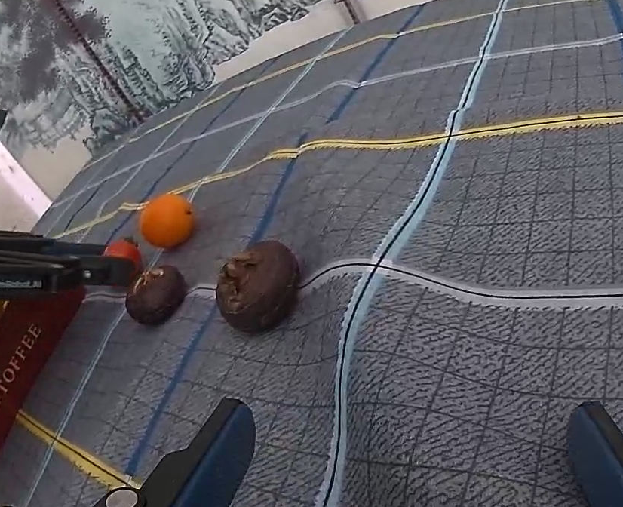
Pixel 135,262 to the brown fruits at 155,295, how far (mm)? Looks like 74 millimetres.
How far back from the lens is the brown fruits at 155,295 (mm)? 251 millimetres or so.
Could you estimate how far pixel 540,346 is from the camera (mm)? Somewhere near 129 millimetres.
In this picture, how far from the camera is pixel 85,198 (mm)? It's 612 millimetres away.
Am I right that pixel 523,152 is closer to the camera than pixel 226,122, or not? yep
what depth is pixel 135,262 at
(in mm) Roughly 313 millimetres.
Distance, pixel 85,198 to pixel 226,122 (mm)? Roughly 279 millimetres in a straight line.
